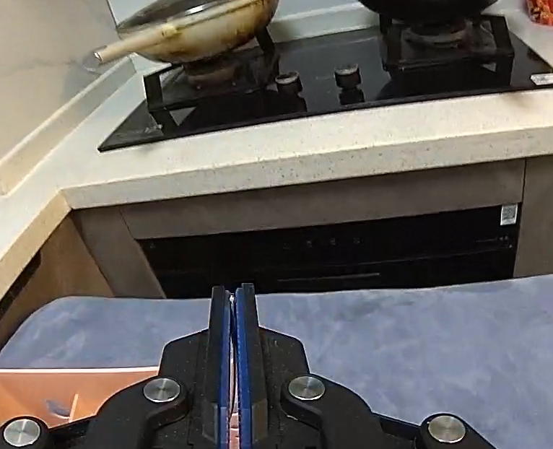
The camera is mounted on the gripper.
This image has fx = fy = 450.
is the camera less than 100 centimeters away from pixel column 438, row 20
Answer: Yes.
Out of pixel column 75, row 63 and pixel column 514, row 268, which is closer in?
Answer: Between pixel column 75, row 63 and pixel column 514, row 268, the one closer to the camera is pixel column 514, row 268.
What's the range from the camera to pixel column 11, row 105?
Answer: Pixel column 11, row 105 appears at a camera distance of 70.1 centimeters.
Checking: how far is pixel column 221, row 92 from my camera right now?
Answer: Pixel column 221, row 92 appears at a camera distance of 76.5 centimeters.
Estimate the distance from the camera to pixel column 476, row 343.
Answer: The image puts pixel column 476, row 343 at a depth of 34.8 centimeters.
